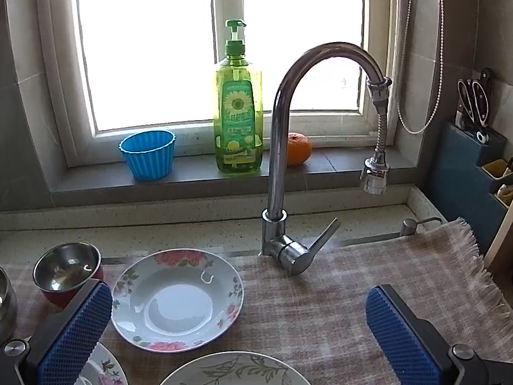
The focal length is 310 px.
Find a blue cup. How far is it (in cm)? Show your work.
Location: (149, 155)
Edges: (122, 155), (173, 155)
Size in pixels = 173 − 122 = 51 px
Actual size ≈ 9.9 cm
Distance from the camera = focal length × actual size ÷ size in pixels = 310 × 9.9 ÷ 51 = 60.2 cm
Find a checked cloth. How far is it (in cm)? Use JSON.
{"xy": [335, 320], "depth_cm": 37.2}
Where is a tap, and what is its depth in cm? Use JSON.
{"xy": [278, 167], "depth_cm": 40.2}
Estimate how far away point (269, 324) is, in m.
0.38
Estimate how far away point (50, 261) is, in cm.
41.0
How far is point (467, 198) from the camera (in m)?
0.47
